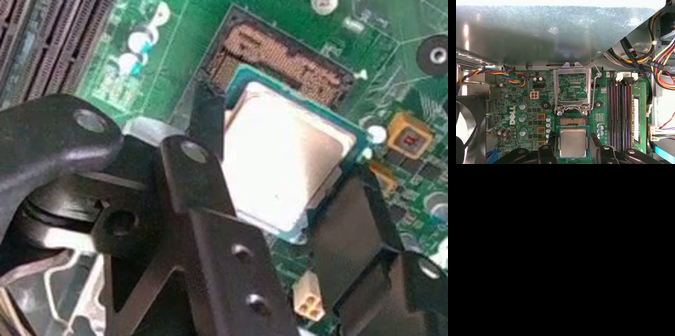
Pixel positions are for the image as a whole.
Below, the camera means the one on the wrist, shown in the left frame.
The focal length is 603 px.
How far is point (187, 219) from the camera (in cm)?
9.1
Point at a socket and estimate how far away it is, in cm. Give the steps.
Pixel: (273, 63)
Edges: (213, 40), (340, 103)
Span in pixels = sqrt((340 - 213)^2 + (103 - 40)^2) = 142 px
Actual span ≈ 4.2 cm
Distance = focal length * actual span / span in pixels = 603 * 4.2 / 142 = 17.8 cm
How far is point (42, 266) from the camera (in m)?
0.10
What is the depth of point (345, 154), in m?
0.15
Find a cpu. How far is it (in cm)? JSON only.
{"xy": [286, 160], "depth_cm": 15.2}
